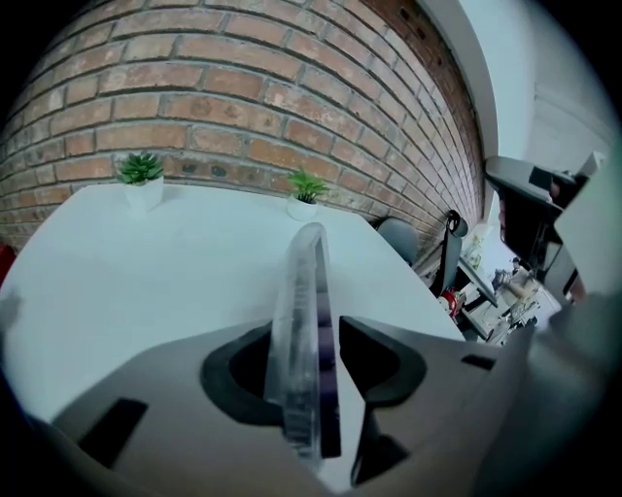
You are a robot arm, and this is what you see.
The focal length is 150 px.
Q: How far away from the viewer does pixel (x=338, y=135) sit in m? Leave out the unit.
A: 0.288
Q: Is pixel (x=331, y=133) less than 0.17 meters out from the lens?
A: no
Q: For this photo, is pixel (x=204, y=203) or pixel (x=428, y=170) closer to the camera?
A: pixel (x=204, y=203)
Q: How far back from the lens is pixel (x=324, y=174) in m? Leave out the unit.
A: 0.348
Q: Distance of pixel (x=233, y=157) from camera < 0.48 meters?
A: yes
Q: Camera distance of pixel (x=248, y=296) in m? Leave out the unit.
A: 0.140
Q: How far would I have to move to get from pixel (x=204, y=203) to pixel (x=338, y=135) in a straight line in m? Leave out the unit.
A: 0.319
